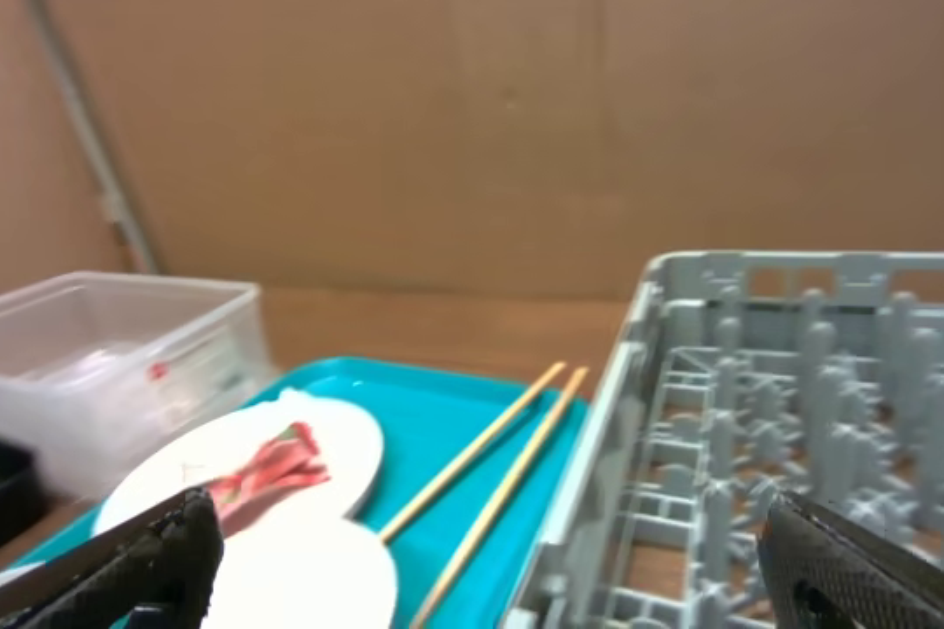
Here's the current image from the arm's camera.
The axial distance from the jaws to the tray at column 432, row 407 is 338 millimeters.
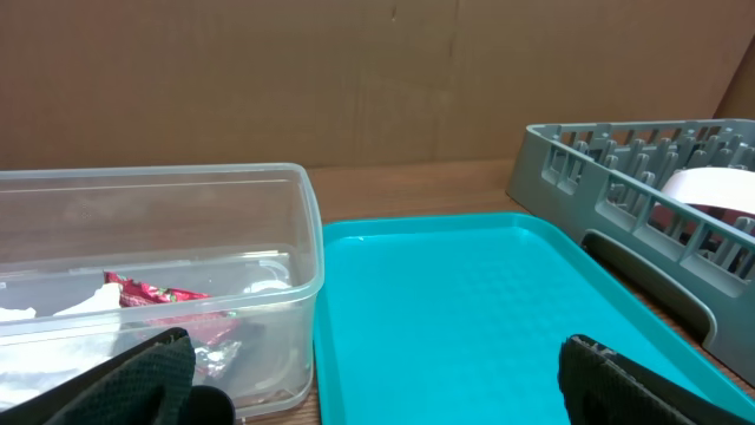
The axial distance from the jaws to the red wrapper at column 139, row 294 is 151 millimeters.
